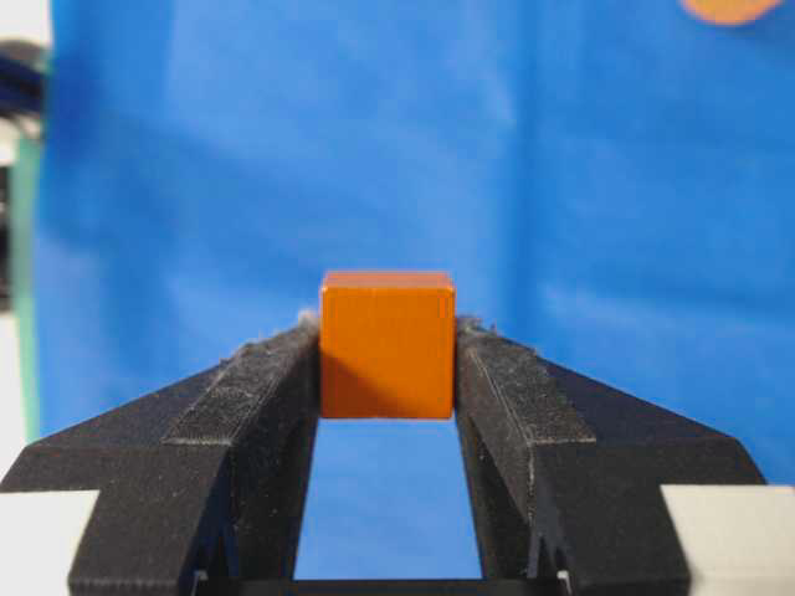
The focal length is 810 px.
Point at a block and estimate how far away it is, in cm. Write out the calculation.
Position in the image: (386, 344)
Edge pixels: (387, 271), (387, 417)
Span in the image = 417 - 271 = 146 px
Real span ≈ 2.8 cm
Depth = focal length · real span / span in the image = 810 · 2.8 / 146 = 15.5 cm
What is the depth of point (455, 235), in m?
0.382
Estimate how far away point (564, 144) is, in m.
0.376
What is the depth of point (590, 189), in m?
0.375
